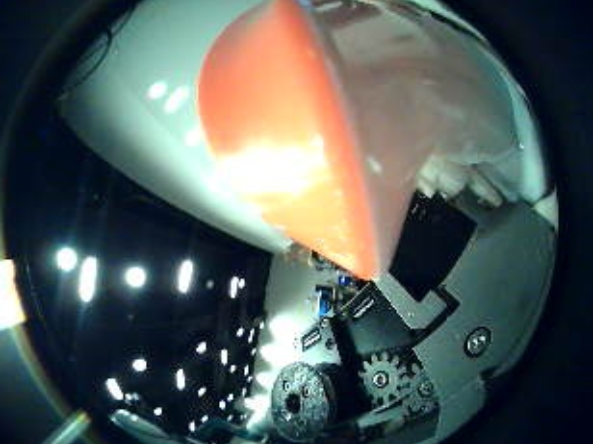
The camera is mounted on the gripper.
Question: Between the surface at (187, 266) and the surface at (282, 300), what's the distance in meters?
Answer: Looks like 4.55 meters.

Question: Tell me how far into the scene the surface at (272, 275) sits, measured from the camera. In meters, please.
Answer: Its depth is about 6.54 meters.

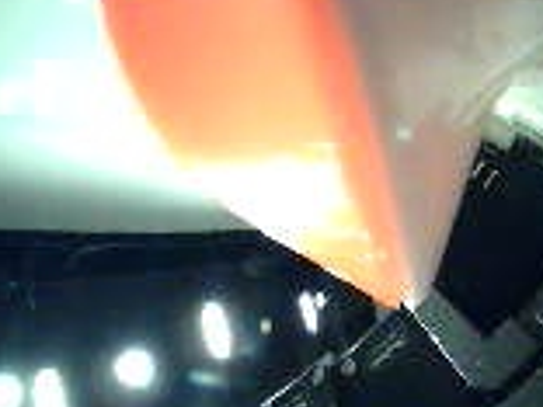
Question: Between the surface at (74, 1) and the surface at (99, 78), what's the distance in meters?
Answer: Looks like 0.34 meters.

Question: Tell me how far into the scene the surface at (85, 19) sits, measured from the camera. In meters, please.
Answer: Its depth is about 0.55 meters.

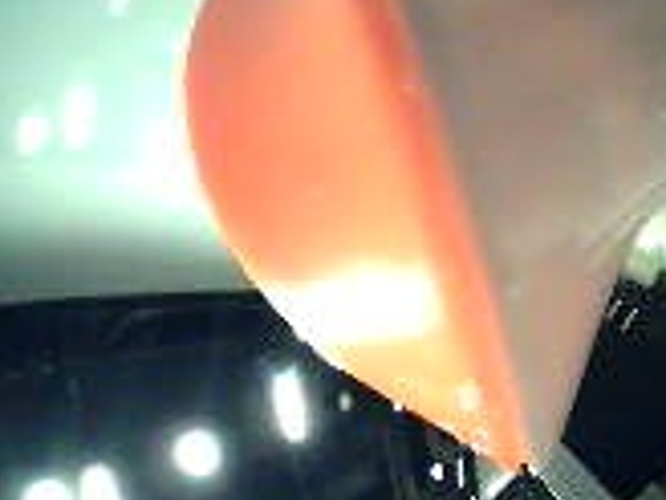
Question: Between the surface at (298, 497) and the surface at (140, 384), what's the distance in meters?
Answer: Looks like 2.24 meters.

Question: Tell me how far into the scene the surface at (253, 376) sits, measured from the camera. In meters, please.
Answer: Its depth is about 3.35 meters.

